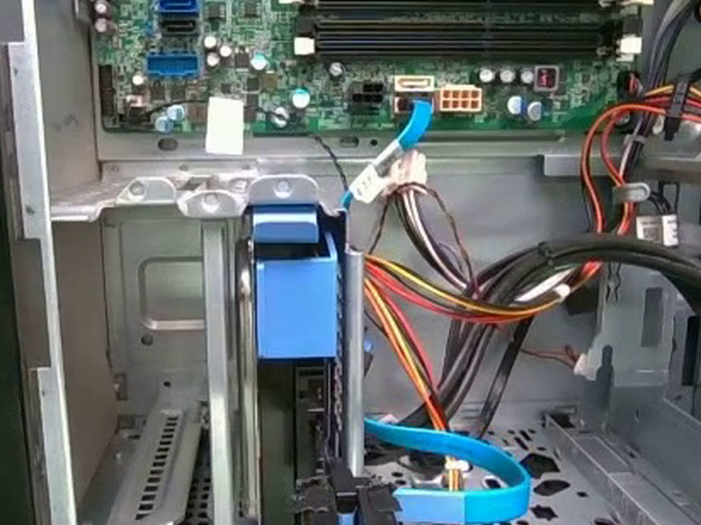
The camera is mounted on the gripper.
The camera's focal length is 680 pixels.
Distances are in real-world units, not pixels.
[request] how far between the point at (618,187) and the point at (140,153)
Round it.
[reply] 21 cm.
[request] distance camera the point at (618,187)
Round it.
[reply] 31 cm.
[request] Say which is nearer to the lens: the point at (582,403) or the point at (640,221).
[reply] The point at (640,221).
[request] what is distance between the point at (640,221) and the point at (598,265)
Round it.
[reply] 3 cm.
